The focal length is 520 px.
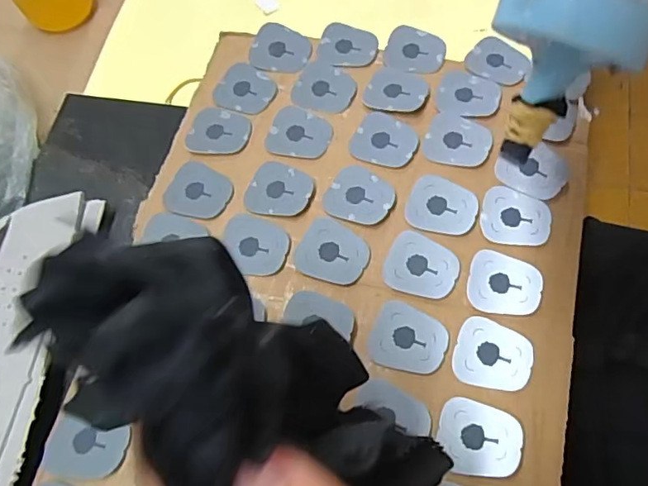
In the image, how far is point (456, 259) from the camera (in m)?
0.28

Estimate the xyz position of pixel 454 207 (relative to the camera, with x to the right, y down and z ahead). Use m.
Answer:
(0.074, -0.020, 0.288)

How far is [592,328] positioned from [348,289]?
21.1 cm

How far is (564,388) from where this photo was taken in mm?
251

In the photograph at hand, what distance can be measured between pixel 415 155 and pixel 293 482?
0.22 m

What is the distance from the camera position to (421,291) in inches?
10.74

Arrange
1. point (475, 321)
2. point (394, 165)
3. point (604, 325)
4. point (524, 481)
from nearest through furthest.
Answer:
1. point (524, 481)
2. point (475, 321)
3. point (394, 165)
4. point (604, 325)

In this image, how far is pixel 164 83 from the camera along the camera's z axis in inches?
15.25

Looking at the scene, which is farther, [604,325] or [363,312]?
[604,325]

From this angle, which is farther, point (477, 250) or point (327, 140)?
point (327, 140)

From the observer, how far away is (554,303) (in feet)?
0.87

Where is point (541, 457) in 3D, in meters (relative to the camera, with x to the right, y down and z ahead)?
(0.103, 0.102, 0.239)

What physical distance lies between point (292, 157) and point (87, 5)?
0.23 meters

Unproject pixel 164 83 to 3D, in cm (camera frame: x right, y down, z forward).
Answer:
(-11.6, -11.7, 38.7)

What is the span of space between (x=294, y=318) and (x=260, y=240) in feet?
0.16

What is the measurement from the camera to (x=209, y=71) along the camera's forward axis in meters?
0.35

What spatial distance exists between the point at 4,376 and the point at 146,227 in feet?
0.33

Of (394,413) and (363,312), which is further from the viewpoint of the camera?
(363,312)

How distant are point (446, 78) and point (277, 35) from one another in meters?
0.12

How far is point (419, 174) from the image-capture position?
0.30 metres

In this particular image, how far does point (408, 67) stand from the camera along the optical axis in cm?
33.0

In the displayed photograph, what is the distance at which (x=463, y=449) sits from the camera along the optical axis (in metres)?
0.24

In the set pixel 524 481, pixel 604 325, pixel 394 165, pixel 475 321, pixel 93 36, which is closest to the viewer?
pixel 524 481
